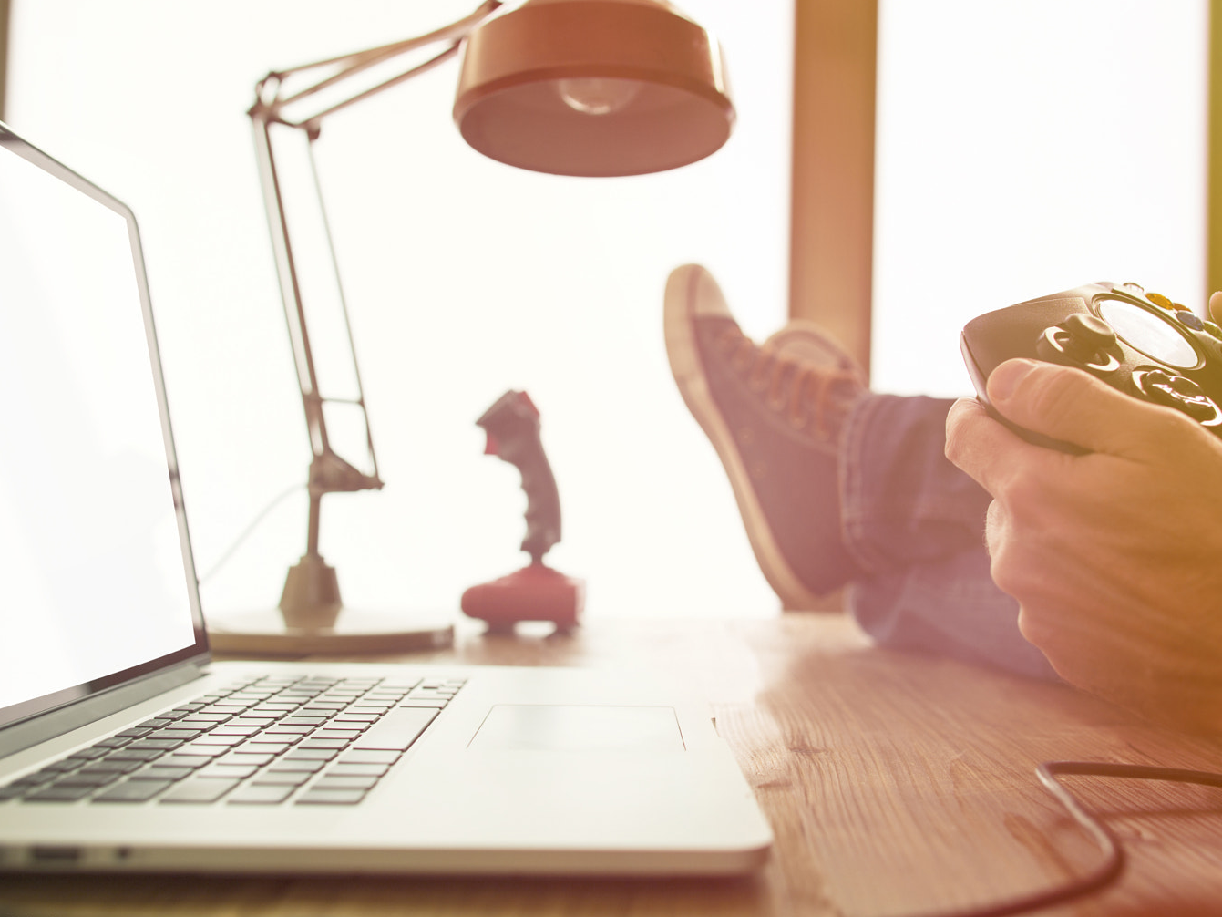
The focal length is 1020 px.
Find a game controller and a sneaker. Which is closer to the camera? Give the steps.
Game controller: pixel (1156, 368), depth ≈ 37.4 cm
Sneaker: pixel (770, 430), depth ≈ 78.6 cm
Compare the depths: 37.4 < 78.6
Closer: game controller
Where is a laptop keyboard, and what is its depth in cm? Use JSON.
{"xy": [251, 746], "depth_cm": 30.9}
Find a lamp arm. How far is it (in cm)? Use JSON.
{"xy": [283, 249], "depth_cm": 63.1}
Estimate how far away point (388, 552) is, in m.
0.974
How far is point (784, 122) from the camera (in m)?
1.102
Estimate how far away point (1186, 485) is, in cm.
30.8
